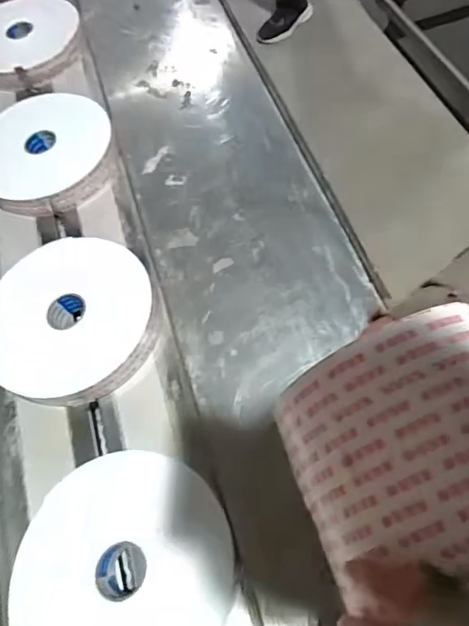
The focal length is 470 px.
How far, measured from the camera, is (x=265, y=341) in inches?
18.65

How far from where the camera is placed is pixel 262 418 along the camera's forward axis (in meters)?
0.43

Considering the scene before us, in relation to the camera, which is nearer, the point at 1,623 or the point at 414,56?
the point at 1,623

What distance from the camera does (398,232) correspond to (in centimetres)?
151.0

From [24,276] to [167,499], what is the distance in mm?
288

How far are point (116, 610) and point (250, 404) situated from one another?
0.19 metres

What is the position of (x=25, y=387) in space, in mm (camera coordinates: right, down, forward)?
(-197, 69, 488)

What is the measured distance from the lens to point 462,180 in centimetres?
145.3

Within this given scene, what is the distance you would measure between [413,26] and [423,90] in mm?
292

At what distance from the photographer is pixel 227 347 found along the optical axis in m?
0.48

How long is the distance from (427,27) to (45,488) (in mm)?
2031

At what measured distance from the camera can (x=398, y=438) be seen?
251 millimetres

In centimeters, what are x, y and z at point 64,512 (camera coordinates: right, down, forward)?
(-14.0, 16.8, 43.3)

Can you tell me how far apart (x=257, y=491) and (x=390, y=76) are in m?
1.73

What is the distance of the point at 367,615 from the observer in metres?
0.25

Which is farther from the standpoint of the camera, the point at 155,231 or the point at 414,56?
the point at 414,56

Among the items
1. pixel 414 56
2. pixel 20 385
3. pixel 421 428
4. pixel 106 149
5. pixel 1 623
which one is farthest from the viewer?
pixel 414 56

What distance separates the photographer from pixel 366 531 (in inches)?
10.09

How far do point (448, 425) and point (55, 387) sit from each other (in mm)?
372

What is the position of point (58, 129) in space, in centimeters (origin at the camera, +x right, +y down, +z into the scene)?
(-22.3, -24.2, 63.0)

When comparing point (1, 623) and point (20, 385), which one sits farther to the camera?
point (20, 385)

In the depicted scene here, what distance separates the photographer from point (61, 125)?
63.1 centimetres

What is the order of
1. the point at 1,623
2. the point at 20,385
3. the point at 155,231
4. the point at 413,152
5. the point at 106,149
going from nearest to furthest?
the point at 1,623
the point at 20,385
the point at 155,231
the point at 106,149
the point at 413,152
